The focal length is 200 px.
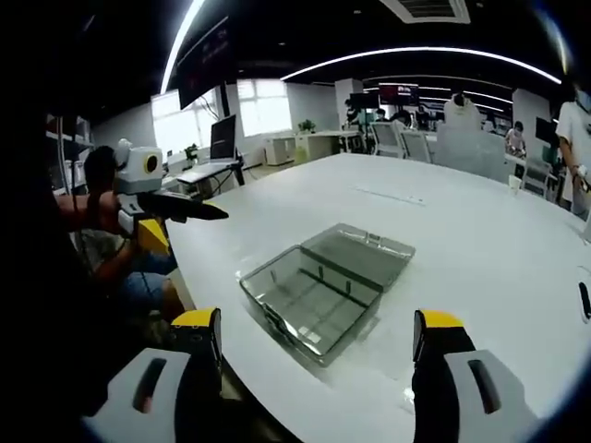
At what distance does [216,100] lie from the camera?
11.774 feet

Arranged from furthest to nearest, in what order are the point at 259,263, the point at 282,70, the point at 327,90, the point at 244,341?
1. the point at 327,90
2. the point at 282,70
3. the point at 259,263
4. the point at 244,341

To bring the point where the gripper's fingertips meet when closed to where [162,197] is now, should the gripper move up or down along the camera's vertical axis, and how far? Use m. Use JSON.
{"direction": "up", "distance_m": 0.097}

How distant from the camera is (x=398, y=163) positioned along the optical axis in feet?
3.160

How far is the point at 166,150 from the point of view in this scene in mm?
3269

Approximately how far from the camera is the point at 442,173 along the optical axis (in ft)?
2.540

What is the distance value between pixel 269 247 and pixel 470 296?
39.5 centimetres

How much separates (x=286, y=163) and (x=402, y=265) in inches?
192.83

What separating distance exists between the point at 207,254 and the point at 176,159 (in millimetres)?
2680

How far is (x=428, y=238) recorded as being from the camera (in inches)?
14.27

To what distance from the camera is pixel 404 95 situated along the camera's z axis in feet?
7.181

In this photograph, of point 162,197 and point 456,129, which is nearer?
point 162,197

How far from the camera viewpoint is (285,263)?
312mm

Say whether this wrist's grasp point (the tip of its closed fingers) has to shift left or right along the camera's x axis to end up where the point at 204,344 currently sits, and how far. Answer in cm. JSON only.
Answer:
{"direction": "left", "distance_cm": 6.0}

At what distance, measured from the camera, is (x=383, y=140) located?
7.344 ft

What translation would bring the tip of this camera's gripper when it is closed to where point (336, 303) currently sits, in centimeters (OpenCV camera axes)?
(2.6, 5.5, 13.5)

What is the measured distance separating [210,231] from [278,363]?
1.415 feet

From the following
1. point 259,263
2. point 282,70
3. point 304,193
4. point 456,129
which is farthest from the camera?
point 282,70

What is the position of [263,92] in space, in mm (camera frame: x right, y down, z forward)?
(-1299, -3695, 4388)

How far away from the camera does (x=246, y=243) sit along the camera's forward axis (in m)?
0.434

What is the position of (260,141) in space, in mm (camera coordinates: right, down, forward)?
(-1335, -2269, 4796)

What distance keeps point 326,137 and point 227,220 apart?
4334 millimetres

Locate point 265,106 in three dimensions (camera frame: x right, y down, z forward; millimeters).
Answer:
(-1243, -3297, 4568)

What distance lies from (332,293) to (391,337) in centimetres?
11.1

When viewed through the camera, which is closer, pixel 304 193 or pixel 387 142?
pixel 304 193

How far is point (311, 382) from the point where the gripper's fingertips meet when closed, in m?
0.122

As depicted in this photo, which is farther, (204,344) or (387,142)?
(387,142)
